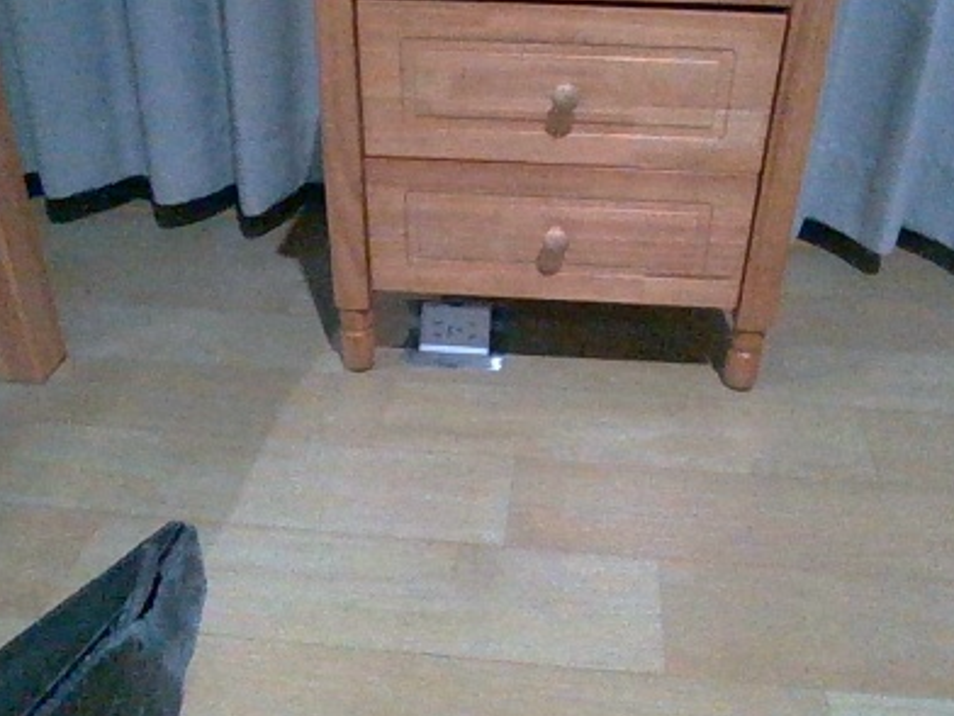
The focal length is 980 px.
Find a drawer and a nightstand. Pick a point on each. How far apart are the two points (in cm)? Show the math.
Drawer: pixel (468, 81), depth: about 86.6 cm
Nightstand: pixel (577, 45), depth: about 84.1 cm
Difference across the image: about 9.9 cm
Depth difference = 86.6 - 84.1 = 2.5 cm
Distance = sqrt(difference across the image^2 + depth difference^2) = sqrt(9.9^2 + 2.5^2) = 10.2 cm
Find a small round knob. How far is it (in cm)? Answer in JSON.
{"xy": [556, 239], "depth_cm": 93.6}
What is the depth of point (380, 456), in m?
0.933
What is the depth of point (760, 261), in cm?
92.8
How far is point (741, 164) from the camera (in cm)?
88.4
